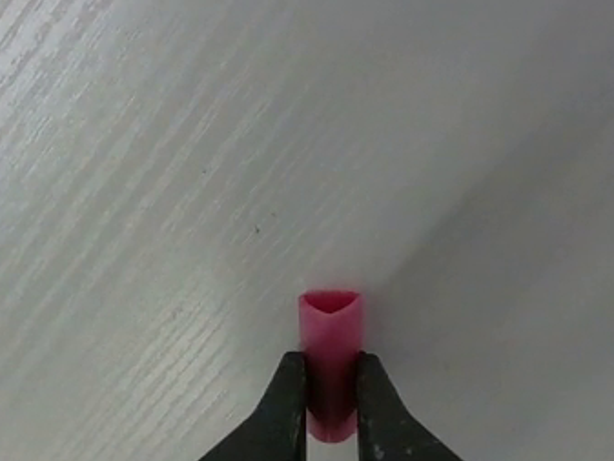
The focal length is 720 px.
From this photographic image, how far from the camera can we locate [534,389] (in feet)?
0.499

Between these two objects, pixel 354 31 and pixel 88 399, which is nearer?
pixel 354 31

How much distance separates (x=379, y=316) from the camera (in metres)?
0.148

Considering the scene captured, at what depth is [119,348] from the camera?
0.152 m

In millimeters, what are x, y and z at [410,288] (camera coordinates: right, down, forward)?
(21, 12, 146)

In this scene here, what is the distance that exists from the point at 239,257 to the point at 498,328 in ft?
0.184

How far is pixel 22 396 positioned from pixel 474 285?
10.0cm

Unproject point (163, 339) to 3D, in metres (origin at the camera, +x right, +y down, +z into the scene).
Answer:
(-0.030, 0.023, 0.151)

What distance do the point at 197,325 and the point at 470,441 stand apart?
6.6cm

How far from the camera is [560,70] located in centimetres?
13.2

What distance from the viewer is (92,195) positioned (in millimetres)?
142

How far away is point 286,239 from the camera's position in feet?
0.471

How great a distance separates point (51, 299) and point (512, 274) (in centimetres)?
9.5

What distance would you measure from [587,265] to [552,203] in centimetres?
1.6

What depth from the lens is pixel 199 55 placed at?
133 mm

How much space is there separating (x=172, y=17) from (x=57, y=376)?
0.260 ft

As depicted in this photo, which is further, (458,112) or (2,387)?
(2,387)

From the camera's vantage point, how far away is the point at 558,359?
150mm

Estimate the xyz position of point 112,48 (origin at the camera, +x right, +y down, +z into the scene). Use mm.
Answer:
(-35, -33, 133)

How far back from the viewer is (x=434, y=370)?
15.2 centimetres
